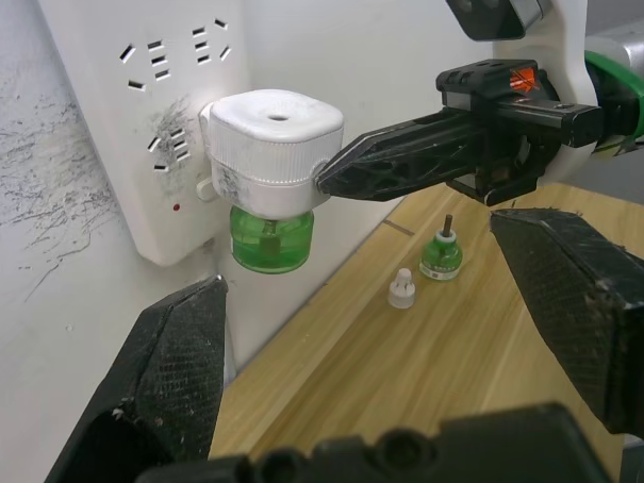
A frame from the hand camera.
**Question:** Range to the surface at <407, 295>, in inches? Tell me briefly.
**Answer:** Close to 18.1 inches.

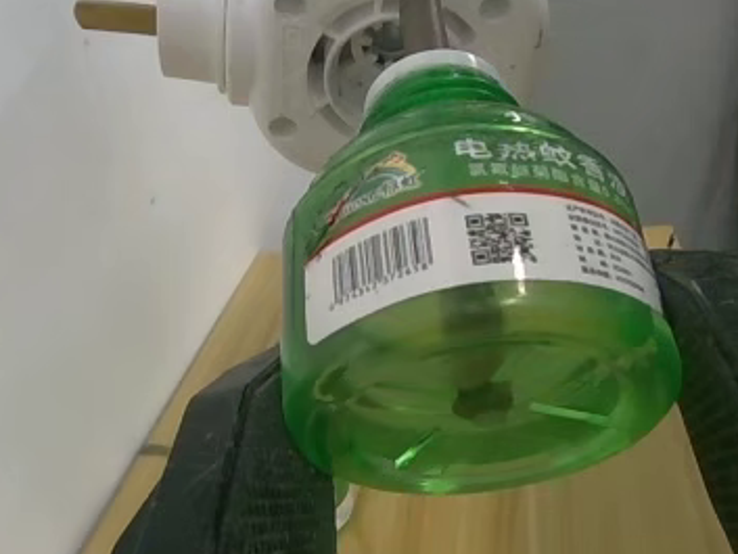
**Question:** Range to the surface at <427, 256>, in inches? Tell me briefly.
**Answer:** Close to 2.9 inches.

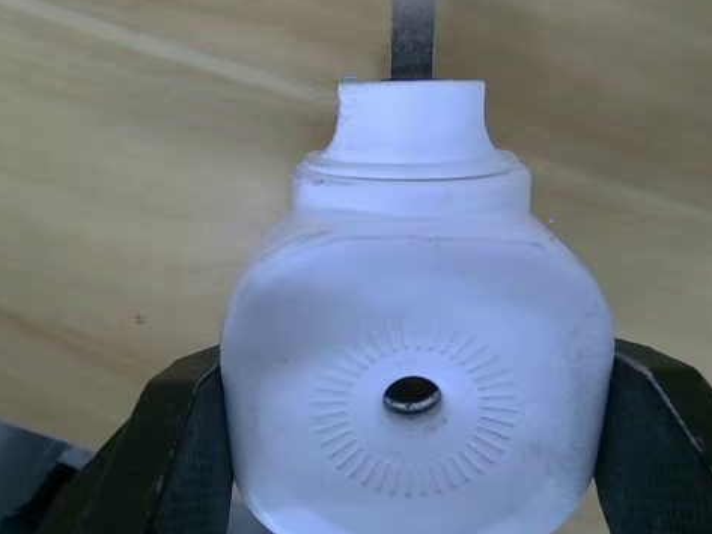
**Question:** Range to the surface at <375, 142>, in inches? Tell me briefly.
**Answer:** Close to 3.2 inches.

